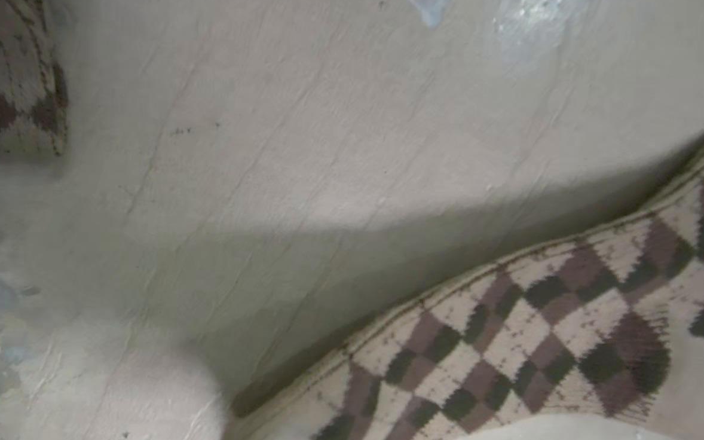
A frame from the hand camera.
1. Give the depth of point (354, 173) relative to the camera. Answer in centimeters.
12.9
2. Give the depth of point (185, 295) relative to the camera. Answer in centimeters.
11.7
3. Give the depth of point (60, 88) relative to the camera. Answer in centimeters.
9.2
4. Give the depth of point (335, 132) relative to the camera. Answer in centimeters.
12.5
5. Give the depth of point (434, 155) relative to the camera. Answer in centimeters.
13.8
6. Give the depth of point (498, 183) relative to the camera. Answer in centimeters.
14.7
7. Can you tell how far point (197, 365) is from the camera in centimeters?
12.2
